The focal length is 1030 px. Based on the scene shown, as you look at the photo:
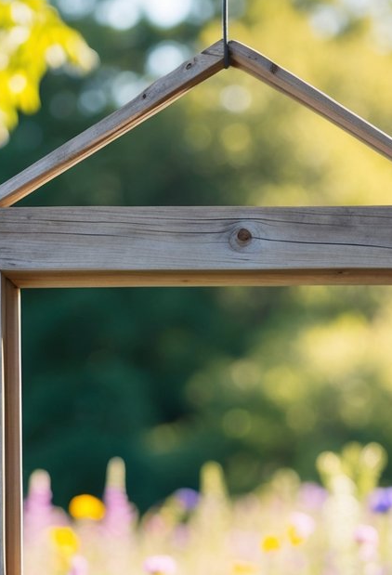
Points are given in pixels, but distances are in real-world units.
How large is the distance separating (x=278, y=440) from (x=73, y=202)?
4.45 metres

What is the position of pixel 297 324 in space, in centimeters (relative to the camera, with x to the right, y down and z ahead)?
(139, 51, 1407)

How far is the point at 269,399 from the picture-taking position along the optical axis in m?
12.4

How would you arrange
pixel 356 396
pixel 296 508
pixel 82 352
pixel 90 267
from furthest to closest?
pixel 82 352 → pixel 356 396 → pixel 296 508 → pixel 90 267

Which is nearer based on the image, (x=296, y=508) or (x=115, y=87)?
(x=296, y=508)

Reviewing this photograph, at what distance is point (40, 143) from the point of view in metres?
15.4

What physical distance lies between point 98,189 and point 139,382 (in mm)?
2889

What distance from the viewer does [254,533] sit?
4595mm

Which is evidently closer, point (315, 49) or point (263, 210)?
point (263, 210)

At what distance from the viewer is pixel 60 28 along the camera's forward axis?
11.8 ft

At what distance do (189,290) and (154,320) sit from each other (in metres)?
0.89

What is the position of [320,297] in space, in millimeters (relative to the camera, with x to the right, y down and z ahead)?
(1738, 145, 14429)

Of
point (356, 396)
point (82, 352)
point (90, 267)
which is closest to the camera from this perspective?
point (90, 267)

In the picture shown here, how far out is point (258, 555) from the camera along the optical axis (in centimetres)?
422

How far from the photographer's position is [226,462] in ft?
41.9

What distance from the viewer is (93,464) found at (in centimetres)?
1278

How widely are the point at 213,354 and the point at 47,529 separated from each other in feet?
36.5

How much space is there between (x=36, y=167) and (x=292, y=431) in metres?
10.9

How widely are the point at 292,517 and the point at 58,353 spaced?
11068mm

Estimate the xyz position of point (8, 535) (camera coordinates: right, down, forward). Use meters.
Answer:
(-0.31, 0.42, 1.70)

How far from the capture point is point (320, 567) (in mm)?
4023

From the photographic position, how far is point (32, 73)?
3.65m

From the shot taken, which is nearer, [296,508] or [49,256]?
[49,256]
